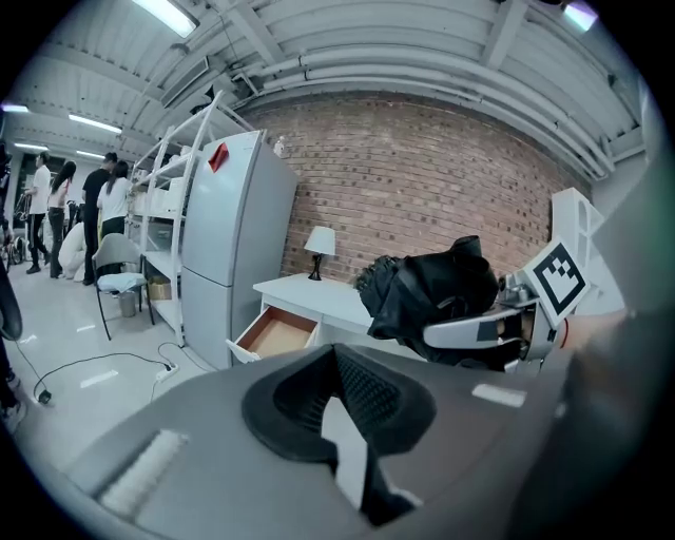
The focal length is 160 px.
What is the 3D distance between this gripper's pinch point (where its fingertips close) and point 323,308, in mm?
577

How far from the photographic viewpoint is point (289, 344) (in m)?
0.747

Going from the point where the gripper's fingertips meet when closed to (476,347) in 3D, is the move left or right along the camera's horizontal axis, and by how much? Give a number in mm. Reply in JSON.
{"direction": "right", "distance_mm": 120}

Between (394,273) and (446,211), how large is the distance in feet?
3.965

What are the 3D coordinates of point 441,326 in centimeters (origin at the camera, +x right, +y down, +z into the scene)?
(9.9, 5.5, 12.9)

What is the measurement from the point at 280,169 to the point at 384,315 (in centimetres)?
112.2

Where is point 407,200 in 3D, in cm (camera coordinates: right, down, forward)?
(53.1, -50.4, 107.6)

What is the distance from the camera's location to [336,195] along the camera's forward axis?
1192 millimetres

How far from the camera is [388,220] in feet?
3.675

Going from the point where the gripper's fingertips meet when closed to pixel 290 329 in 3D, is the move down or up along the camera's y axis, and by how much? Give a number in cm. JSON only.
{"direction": "down", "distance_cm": 28.0}

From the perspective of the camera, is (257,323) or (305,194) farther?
(305,194)

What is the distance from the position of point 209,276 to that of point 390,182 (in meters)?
1.376

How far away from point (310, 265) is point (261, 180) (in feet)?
2.353

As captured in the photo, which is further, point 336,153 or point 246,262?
point 336,153

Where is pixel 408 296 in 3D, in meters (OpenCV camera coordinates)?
(0.075, 0.030, 0.155)

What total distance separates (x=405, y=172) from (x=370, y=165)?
27.7 cm

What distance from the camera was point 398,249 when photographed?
112.0cm

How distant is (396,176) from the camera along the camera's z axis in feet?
3.537

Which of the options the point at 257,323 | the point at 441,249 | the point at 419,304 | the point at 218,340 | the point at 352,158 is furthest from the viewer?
the point at 352,158

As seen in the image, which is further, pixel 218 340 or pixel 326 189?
pixel 326 189

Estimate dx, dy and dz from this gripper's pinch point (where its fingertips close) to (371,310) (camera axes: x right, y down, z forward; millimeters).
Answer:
(37, 0, 85)

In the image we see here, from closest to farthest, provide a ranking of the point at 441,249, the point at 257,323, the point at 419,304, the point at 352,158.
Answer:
1. the point at 419,304
2. the point at 257,323
3. the point at 441,249
4. the point at 352,158

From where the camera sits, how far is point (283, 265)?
134.4 centimetres

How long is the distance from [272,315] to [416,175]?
4.553 ft

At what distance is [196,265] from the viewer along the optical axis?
0.797 m

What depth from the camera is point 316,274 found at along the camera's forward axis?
111.6 centimetres

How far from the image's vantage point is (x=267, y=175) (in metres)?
0.827
